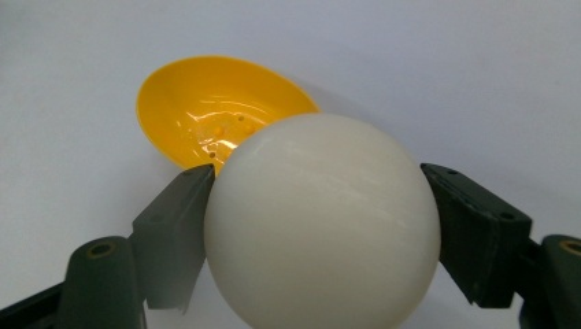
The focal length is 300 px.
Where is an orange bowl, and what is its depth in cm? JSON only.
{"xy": [206, 108], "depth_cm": 20.1}
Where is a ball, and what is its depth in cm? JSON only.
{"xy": [322, 226], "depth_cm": 6.7}
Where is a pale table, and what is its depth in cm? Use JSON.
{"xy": [480, 62], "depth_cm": 21.9}
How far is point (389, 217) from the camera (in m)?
0.069
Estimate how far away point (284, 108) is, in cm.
19.7
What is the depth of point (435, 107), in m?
0.210
